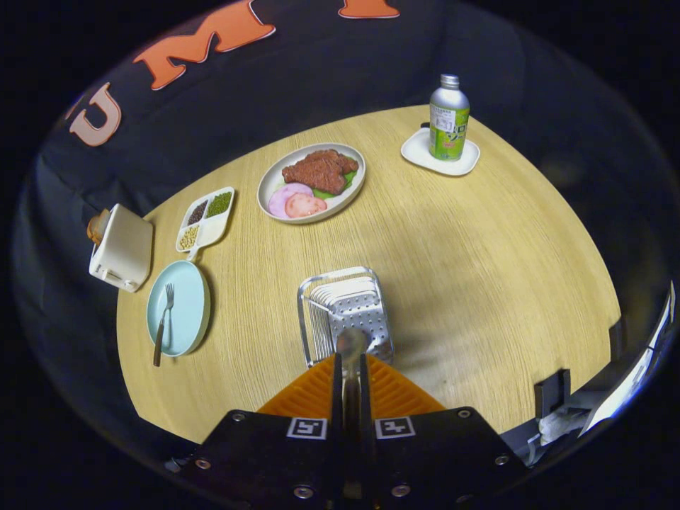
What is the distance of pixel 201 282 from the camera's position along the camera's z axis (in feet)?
1.16

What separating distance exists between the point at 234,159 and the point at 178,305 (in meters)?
0.55

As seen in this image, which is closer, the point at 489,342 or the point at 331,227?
the point at 489,342

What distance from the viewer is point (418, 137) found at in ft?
1.36

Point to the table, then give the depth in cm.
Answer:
(457, 270), 28.8 cm

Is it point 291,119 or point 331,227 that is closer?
point 331,227

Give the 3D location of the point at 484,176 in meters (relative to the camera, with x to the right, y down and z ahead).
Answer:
(0.258, -0.168, 0.339)

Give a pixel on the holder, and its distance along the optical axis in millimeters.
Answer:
(344,312), 290 millimeters

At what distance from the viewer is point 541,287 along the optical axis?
238 mm

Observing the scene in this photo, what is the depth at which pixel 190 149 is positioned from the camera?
569 millimetres

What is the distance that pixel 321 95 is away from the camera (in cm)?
47.5

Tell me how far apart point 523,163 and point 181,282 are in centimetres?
76.6

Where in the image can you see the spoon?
(350, 345)

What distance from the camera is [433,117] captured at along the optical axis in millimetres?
298

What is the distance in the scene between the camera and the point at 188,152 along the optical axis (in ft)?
1.89

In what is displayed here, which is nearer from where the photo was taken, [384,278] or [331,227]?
[384,278]

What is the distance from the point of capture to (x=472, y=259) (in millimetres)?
287

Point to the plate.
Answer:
(188,312)

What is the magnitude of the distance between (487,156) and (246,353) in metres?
0.60

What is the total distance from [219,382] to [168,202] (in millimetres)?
685

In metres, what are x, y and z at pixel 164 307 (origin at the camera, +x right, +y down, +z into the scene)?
(-0.386, 0.124, 0.389)
